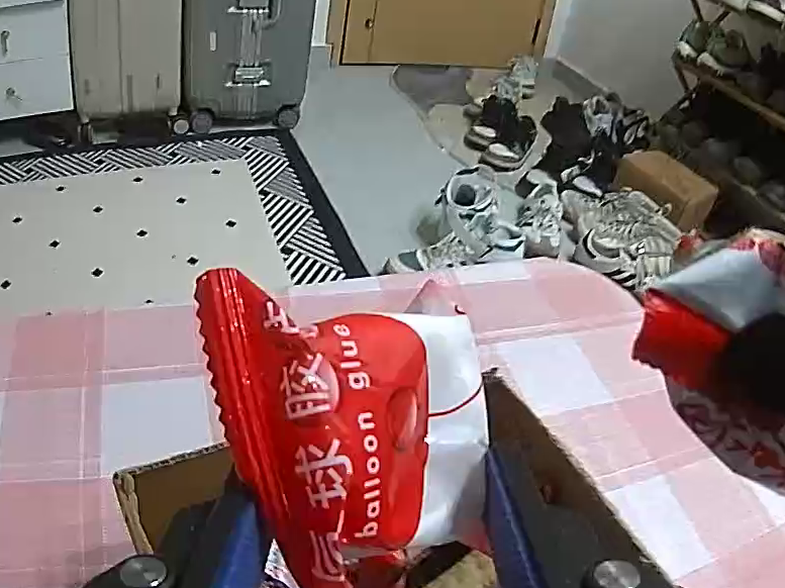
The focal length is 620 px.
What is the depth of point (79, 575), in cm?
38.3
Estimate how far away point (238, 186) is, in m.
2.010
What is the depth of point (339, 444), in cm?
10.8
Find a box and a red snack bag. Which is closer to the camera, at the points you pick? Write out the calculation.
Box: at (659, 174), depth ≈ 205.5 cm
Red snack bag: at (356, 420), depth ≈ 11.0 cm
Compare the depths: 11.0 < 205.5
Answer: red snack bag
